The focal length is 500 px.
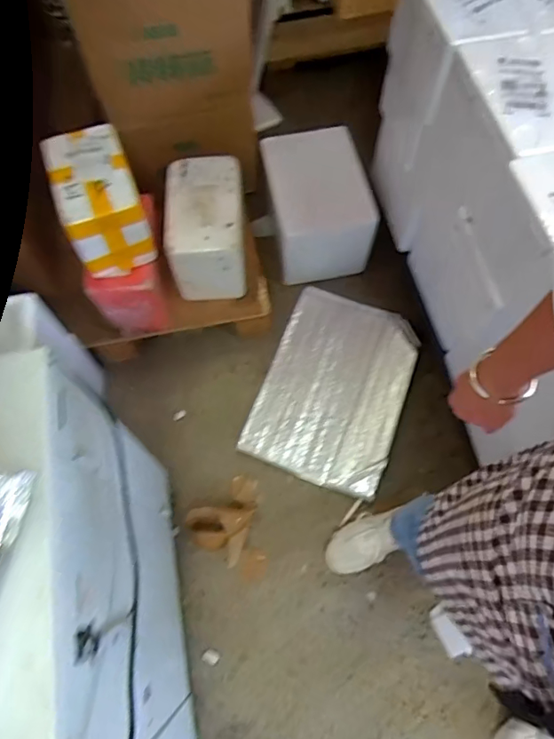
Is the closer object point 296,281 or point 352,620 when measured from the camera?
point 352,620

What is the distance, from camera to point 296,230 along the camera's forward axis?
1.224m

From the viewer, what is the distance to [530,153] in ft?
2.408

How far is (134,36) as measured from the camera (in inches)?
36.87

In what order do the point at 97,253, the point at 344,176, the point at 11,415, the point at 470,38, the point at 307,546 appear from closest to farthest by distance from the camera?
the point at 11,415
the point at 470,38
the point at 97,253
the point at 307,546
the point at 344,176

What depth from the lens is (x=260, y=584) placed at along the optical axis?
3.610ft

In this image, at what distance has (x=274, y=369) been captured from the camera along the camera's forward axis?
1281 millimetres

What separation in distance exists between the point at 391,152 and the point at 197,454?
854 mm

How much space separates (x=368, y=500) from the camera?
114.6cm

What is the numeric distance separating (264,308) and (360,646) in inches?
30.57

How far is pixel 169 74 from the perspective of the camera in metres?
1.029

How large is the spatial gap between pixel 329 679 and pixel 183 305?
859 millimetres

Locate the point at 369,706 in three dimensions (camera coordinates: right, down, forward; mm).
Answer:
(185, 673, 1004)

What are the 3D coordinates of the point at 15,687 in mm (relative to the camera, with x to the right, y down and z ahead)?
(-223, 271, 429)

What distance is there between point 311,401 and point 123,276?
0.528 metres

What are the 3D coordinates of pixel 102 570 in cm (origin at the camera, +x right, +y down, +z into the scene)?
(-21.1, 24.3, 60.7)

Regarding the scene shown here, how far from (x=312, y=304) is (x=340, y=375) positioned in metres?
0.217

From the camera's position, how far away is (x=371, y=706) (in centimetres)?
100.4

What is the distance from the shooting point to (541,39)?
2.689 ft

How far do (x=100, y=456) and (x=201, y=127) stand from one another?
0.850 m

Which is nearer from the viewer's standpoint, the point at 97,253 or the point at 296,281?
the point at 97,253

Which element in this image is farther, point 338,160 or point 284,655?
point 338,160

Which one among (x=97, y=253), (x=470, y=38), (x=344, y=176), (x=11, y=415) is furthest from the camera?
(x=344, y=176)
